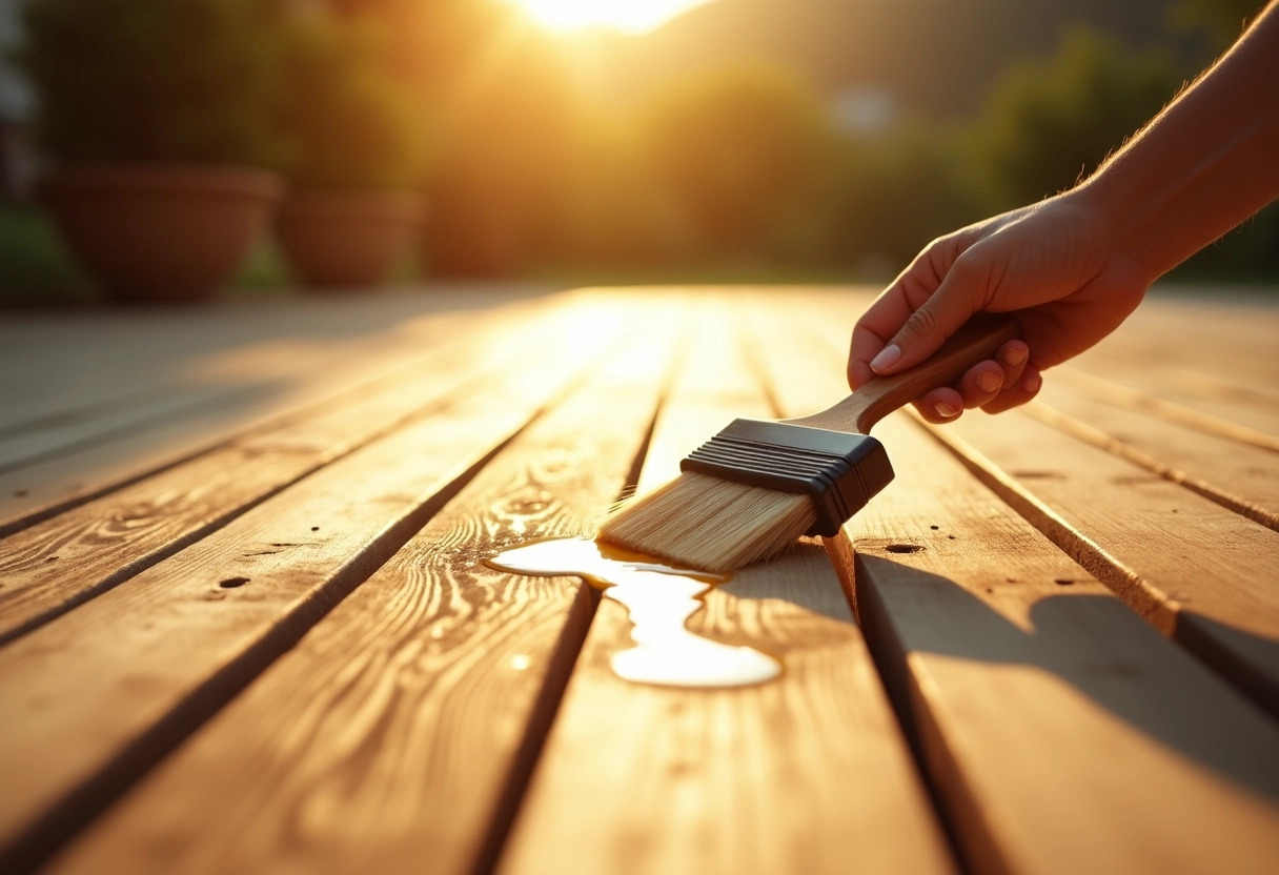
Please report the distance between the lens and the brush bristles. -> Looking through the camera, the brush bristles is about 0.586 m away.
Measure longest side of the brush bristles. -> The real-world length of the brush bristles comes to approximately 0.080 m.
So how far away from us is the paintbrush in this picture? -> Seen from the camera, the paintbrush lies at a depth of 0.592 m.
